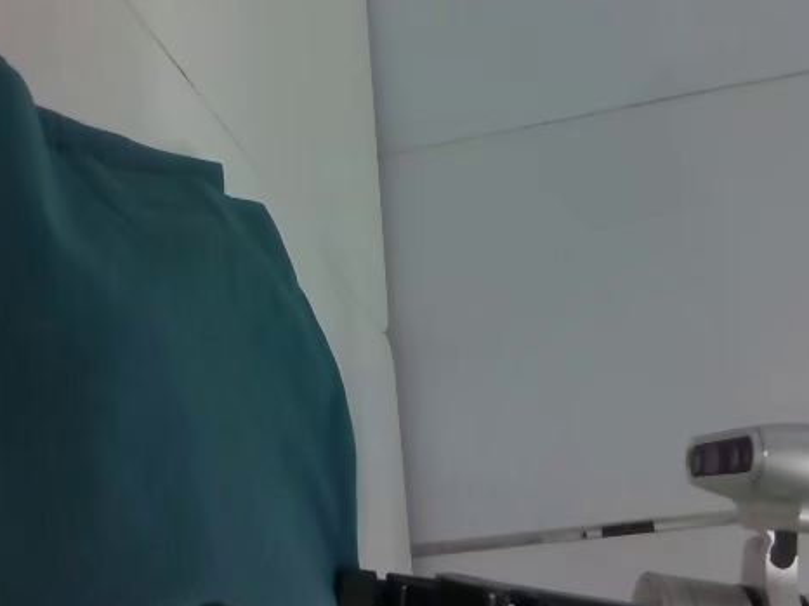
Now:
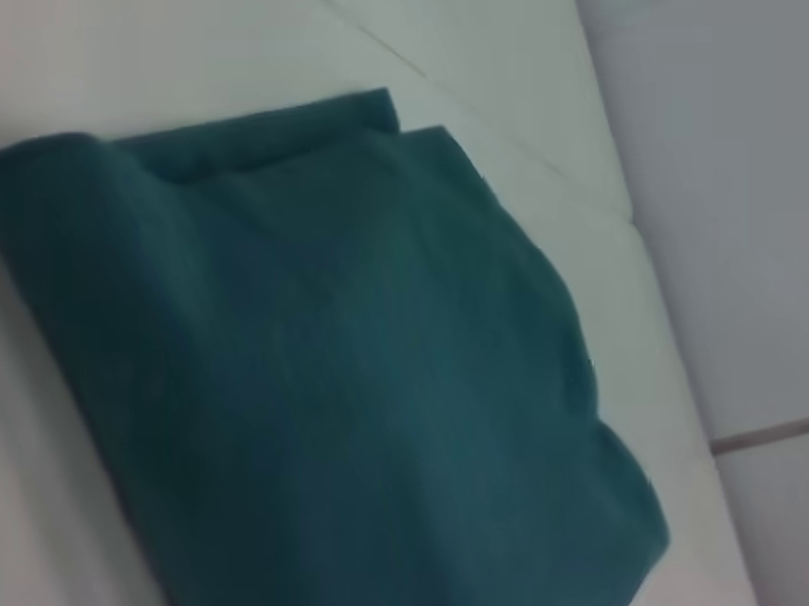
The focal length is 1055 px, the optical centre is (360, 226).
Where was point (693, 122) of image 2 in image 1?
[453, 260]
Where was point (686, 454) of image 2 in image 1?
[393, 548]
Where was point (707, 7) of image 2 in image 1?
[483, 166]
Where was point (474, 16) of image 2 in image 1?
[297, 123]
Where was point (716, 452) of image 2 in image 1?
[414, 555]
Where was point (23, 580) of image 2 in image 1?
out of view
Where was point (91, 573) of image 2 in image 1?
out of view
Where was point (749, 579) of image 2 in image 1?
out of view
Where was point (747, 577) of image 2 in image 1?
out of view
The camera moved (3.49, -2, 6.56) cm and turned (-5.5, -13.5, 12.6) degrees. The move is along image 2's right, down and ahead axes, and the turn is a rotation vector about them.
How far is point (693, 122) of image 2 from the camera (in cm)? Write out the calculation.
Match in image 1: (453, 260)
Lens distortion: small
Corrected for the turn = (453, 260) rotated by (5.5, 13.5, -12.6) degrees = (707, 107)
Parallax in y = 107 - 122 = -15 px
Pixels from centre = 107 - 226 = -119 px
Depth = (focal length · move down - pixels from centre · move ahead) / parallax = (1055 · (-2) - (-119) · 6.56) / (-15) = (-2110 - (-780.64)) / (-15) = -1329.36 / (-15) = 88.6 cm
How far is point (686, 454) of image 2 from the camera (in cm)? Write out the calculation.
Match in image 1: (393, 548)
Lens distortion: small
Corrected for the turn = (393, 548) rotated by (5.5, 13.5, -12.6) degrees = (704, 409)
Parallax in y = 409 - 454 = -45 px
Pixels from centre = 409 - 226 = 183 px
Depth = (focal length · move down - pixels from centre · move ahead) / parallax = (1055 · (-2) - 183 · 6.56) / (-45) = (-2110 - 1200.48) / (-45) = -3310.48 / (-45) = 73.6 cm
